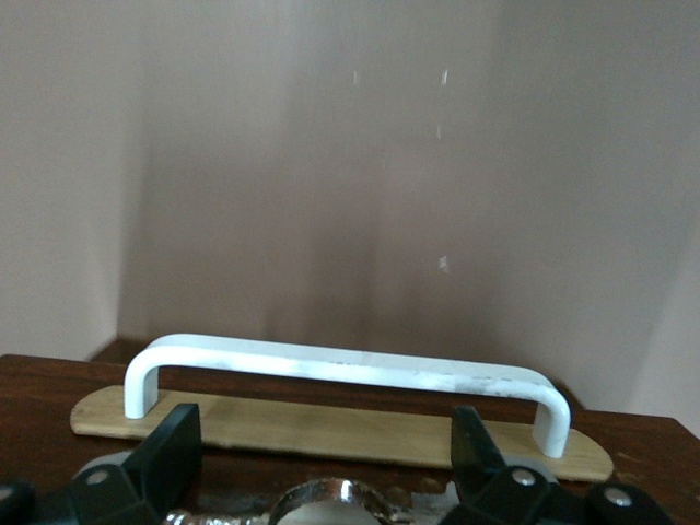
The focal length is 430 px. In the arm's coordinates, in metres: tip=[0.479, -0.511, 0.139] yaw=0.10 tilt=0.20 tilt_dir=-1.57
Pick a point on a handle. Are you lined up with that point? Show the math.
Handle: pixel (350, 371)
Where the gripper would land: (343, 295)
Error right in the picture ≈ 0.009 m
Error up in the picture ≈ 0.021 m, ignoring height (the point only appears below the landing spot because of the viewpoint)
Picture right, in the arm's axes = (cos(yaw), sin(yaw)) = (cos(0.10), sin(0.10)) = (0.995, 0.100)
Picture up, in the arm's axes = (-sin(yaw), cos(yaw)) = (-0.100, 0.995)
Move = error right · picture right + error up · picture up = 0.009 · (0.995, 0.100) + 0.021 · (-0.100, 0.995) = (0.007, 0.022) m
New position = tip + move = (0.479, -0.511) + (0.007, 0.022) = (0.486, -0.489) m
Distance to move = √(0.007² + 0.022²) = 0.023 m
Lined up (within 0.02 m)? 0.023 ≥ 0.02, so no
